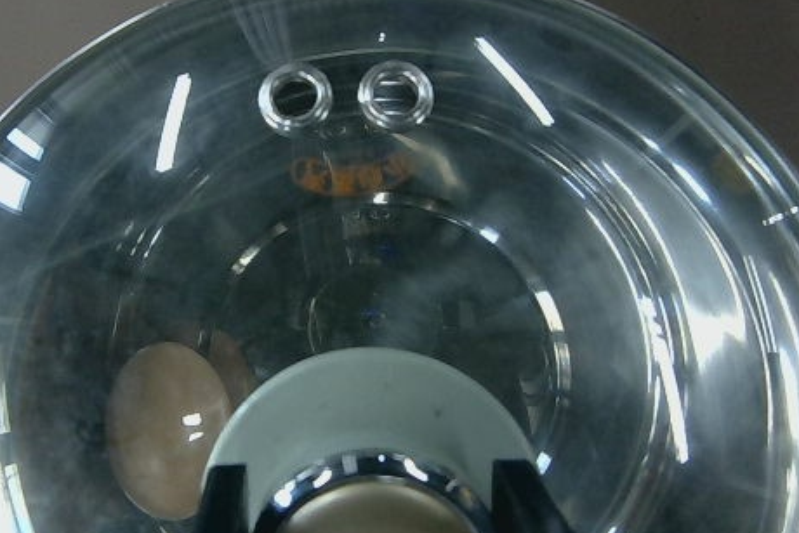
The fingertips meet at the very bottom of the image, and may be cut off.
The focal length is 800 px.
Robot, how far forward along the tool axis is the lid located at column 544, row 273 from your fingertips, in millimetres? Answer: 112
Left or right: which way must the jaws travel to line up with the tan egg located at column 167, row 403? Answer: left
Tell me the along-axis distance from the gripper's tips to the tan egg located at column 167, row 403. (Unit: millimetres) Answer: 110
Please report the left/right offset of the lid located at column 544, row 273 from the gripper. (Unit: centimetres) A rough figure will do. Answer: 7 right
